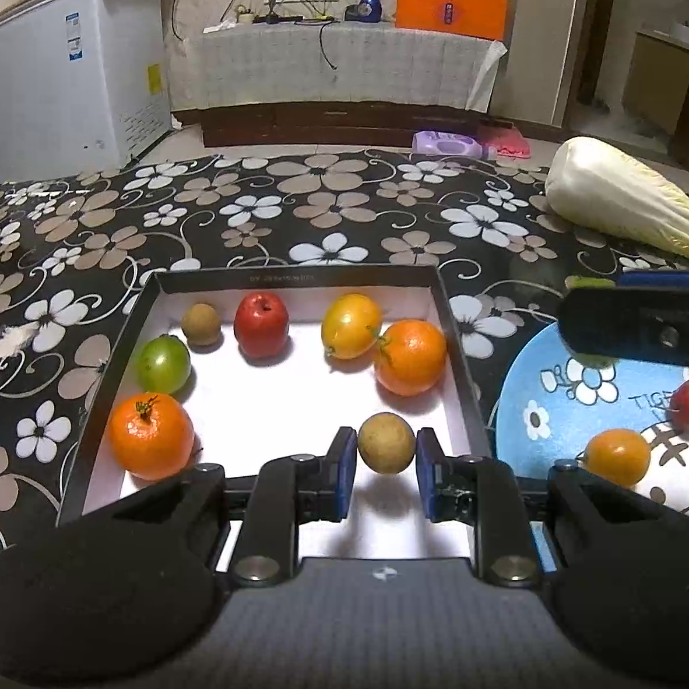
Trimming the picture from its right side, which would disappear sooner: the green tomato located at x=164, y=365 or the small brown fruit located at x=386, y=442? Return JSON.
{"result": "the small brown fruit"}

Someone ordered these by distance from the lens, farthest first: the napa cabbage, then the small brown fruit located at x=386, y=442. Is that wrong or correct? Return JSON.
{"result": "correct"}

If a detector's box slid from the green tomato located at x=164, y=365 onto the yellow tomato located at x=351, y=334 by mistake, did it slide right or left? Return JSON.
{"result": "right"}

Scrolling through this picture from its upper end, which of the yellow tomato located at x=351, y=334 or the napa cabbage do you come across first? Return JSON.
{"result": "the napa cabbage"}

In a horizontally flipped copy of this photo, is the yellow tomato located at x=351, y=334 to the left or right of the napa cabbage? Return JSON.
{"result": "right"}

Suppose two copies of the napa cabbage slid sideways at the same speed in opposite directions. Which way, right or left, is the one that exits the photo last going? Return JSON.
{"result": "left"}

